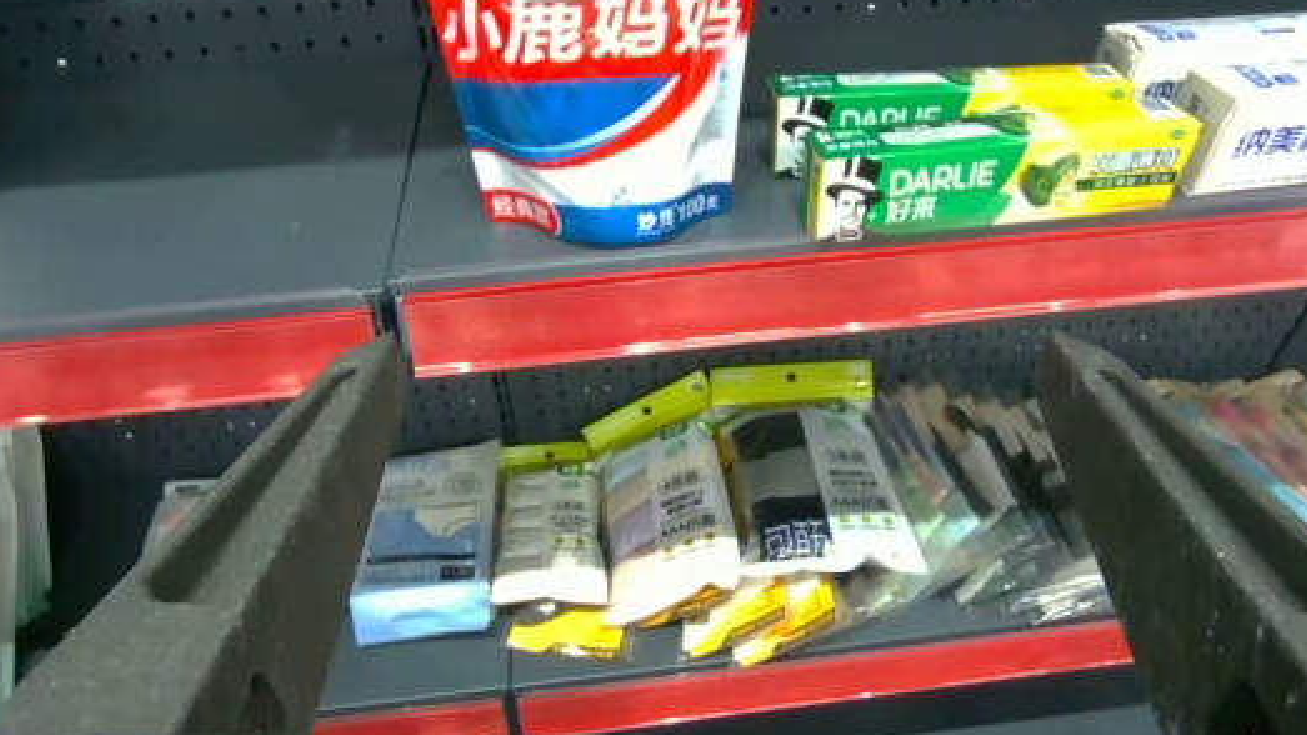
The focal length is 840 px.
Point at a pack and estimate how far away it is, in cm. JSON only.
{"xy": [591, 31], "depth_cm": 35.6}
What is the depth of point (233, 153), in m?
0.504
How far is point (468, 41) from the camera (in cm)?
36.1
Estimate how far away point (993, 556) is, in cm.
74.2
